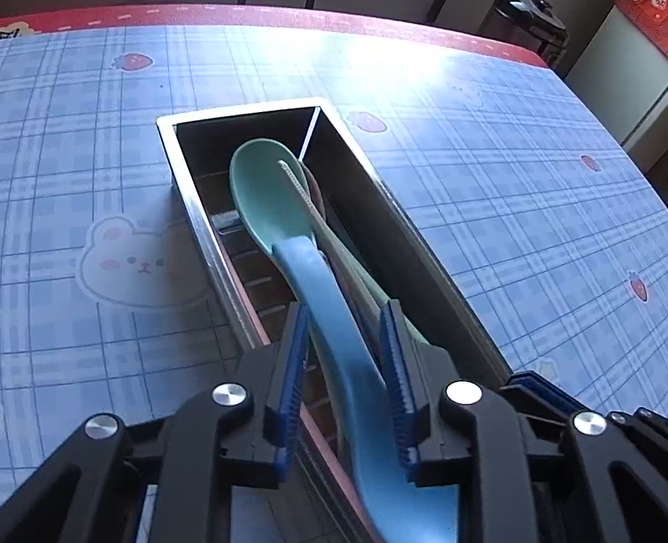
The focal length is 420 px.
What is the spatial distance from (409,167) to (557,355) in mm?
160

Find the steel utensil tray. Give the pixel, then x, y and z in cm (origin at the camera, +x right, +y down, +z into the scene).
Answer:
(414, 247), at (3.7, -1.1, 19.0)

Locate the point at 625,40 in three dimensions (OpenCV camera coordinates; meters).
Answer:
(1.203, -0.896, 1.202)

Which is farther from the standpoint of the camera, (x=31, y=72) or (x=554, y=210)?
(x=554, y=210)

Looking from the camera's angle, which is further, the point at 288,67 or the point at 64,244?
the point at 288,67

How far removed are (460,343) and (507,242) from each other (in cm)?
12.1

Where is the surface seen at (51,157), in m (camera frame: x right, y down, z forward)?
(-0.163, -0.059, 0.193)

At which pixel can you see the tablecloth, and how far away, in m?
(3, 199), 0.171 m

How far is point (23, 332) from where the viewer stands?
5.77 inches

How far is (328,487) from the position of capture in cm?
12.6

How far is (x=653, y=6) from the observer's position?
102.3 cm

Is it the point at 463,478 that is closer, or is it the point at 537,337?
the point at 463,478

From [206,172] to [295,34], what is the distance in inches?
7.94

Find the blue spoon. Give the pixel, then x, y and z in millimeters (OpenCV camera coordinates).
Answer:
[343,335], at (3, 23, 151)

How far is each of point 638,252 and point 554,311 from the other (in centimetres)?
16.9

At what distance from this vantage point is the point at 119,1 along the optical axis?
795 mm

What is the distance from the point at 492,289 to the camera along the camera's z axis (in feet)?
0.80

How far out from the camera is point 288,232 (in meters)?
0.19

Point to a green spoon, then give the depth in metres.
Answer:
[268, 193], 0.195 metres

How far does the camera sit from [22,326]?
0.15 m

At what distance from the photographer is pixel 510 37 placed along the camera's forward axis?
101.3 centimetres
